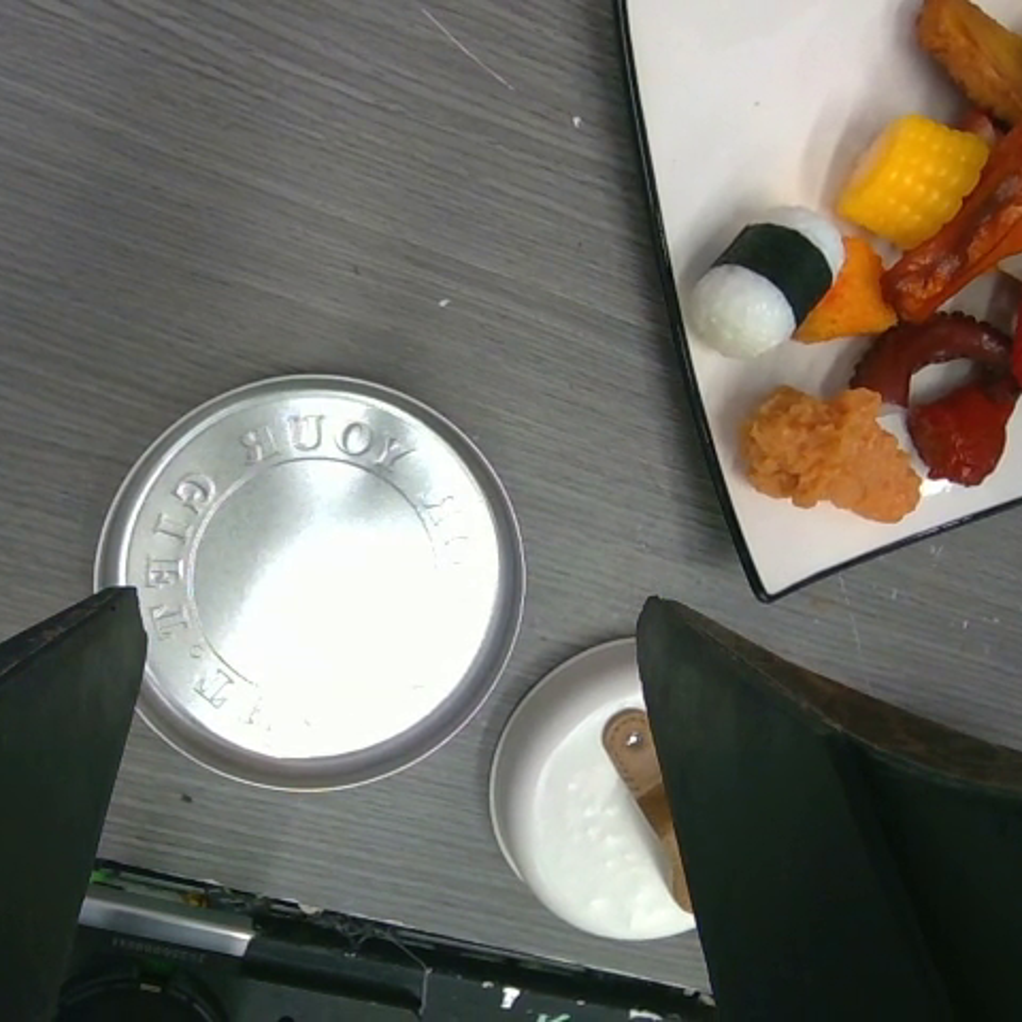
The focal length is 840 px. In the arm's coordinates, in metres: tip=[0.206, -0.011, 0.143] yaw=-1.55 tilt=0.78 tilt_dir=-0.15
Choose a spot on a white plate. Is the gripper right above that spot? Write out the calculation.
White plate: pixel (763, 96)
Where the gripper would land: (327, 520)
Gap right in the picture ≈ 0.139 m
Gap up in the picture ≈ 0.138 m
Picture right, in the arm's axes = (cos(yaw), sin(yaw)) = (cos(-1.55), sin(-1.55)) = (0.021, -1.000)
Picture up, in the arm's axes = (-sin(yaw), cos(yaw)) = (1.000, 0.021)
Move = gap right × picture right + gap up × picture up = 0.139 × (0.021, -1.000) + 0.138 × (1.000, 0.021) = (0.141, -0.136) m
Goal = tip + move = (0.206, -0.011) + (0.141, -0.136) = (0.347, -0.147) m
Distance to move = √(0.141² + (-0.136)²) = 0.196 m
Lined up (within 0.02 m)? 0.196 ≥ 0.02, so no
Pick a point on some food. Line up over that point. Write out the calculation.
Food: pixel (810, 448)
Where the gripper would land: (327, 520)
Gap right in the picture ≈ 0.140 m
Gap up in the picture ≈ 0.026 m
Picture right, in the arm's axes = (cos(yaw), sin(yaw)) = (cos(-1.55), sin(-1.55)) = (0.021, -1.000)
Picture up, in the arm's axes = (-sin(yaw), cos(yaw)) = (1.000, 0.021)
Move = gap right × picture right + gap up × picture up = 0.140 × (0.021, -1.000) + 0.026 × (1.000, 0.021) = (0.029, -0.139) m
Goal = tip + move = (0.206, -0.011) + (0.029, -0.139) = (0.235, -0.150) m
Distance to move = √(0.029² + (-0.139)²) = 0.142 m
Lined up already (within 0.02 m)? 0.142 ≥ 0.02, so no
